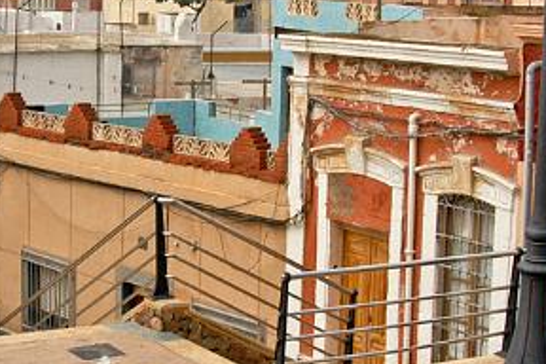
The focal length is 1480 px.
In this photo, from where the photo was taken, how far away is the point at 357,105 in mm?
17103

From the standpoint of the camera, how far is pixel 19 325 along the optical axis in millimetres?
24091

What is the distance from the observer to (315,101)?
17671 millimetres

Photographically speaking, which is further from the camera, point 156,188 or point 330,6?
point 330,6

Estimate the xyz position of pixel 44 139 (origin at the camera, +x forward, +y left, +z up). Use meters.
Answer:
(23.00, 3.56, 0.67)

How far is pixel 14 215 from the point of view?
2403 centimetres

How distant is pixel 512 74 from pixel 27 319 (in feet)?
36.6

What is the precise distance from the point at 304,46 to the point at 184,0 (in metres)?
52.2

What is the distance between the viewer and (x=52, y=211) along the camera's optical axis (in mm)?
23071

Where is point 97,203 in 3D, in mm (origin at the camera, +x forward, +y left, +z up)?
(22102, 2623, -326)

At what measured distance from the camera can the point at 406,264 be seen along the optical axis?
10761 millimetres

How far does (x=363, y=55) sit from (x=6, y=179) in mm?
9167

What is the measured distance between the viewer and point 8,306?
24.2 metres

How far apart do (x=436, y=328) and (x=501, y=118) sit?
2.48 metres

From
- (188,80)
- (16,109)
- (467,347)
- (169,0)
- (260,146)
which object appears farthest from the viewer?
(169,0)

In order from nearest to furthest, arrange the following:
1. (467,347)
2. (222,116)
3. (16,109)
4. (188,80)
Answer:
(467,347) → (16,109) → (222,116) → (188,80)

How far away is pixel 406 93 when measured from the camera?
1632cm

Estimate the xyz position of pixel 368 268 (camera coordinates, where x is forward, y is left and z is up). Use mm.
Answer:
(10855, -694, -627)

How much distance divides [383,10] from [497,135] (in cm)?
1772

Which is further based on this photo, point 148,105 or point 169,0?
point 169,0

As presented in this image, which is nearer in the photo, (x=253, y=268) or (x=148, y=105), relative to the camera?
(x=253, y=268)

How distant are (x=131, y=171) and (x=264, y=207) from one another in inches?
120

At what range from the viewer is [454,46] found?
51.4 feet
